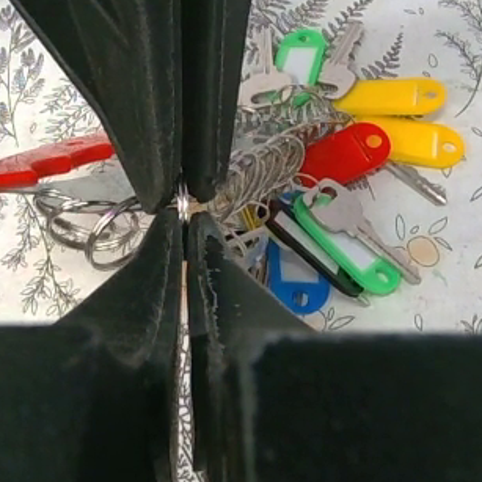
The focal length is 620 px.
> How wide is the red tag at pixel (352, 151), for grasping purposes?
around 20 mm
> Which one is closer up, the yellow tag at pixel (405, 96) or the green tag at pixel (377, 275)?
the green tag
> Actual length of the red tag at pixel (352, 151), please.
around 36 mm
